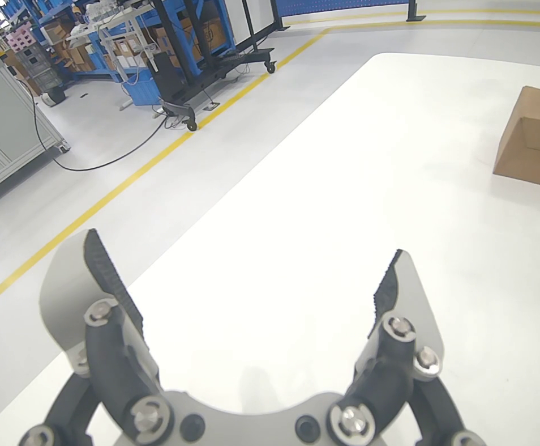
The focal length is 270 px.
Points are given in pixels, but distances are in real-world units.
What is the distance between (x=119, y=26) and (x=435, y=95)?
9.810ft

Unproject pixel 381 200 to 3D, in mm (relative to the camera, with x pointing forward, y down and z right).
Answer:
(365, -29, 146)

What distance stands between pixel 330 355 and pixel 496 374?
0.436 ft

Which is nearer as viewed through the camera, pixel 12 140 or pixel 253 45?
pixel 12 140

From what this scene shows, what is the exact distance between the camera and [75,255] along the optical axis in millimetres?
87

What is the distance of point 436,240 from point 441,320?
0.316 feet

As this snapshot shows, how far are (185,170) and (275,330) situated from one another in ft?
5.18

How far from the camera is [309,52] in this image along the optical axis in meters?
2.59

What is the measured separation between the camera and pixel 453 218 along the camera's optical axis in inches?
12.78

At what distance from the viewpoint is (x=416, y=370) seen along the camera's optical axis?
0.247ft

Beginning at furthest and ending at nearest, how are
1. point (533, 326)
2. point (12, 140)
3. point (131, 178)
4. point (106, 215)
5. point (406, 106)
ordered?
1. point (12, 140)
2. point (131, 178)
3. point (106, 215)
4. point (406, 106)
5. point (533, 326)

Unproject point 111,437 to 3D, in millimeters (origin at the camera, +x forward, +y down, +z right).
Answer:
(218, 195, -143)

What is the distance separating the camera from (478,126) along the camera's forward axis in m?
0.43

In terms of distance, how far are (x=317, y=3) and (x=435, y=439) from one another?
12.472 feet

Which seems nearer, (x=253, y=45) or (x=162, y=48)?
(x=162, y=48)

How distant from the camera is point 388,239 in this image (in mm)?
321

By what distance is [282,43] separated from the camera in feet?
9.82

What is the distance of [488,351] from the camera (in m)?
0.23

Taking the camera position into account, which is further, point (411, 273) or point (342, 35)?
point (342, 35)

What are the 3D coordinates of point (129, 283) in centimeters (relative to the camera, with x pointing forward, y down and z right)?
(115.7, 26.7, -62.7)

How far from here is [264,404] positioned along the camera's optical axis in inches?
8.77

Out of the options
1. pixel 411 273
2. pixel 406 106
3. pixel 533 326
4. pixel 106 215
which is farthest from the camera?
pixel 106 215

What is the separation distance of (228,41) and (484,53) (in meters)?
2.20
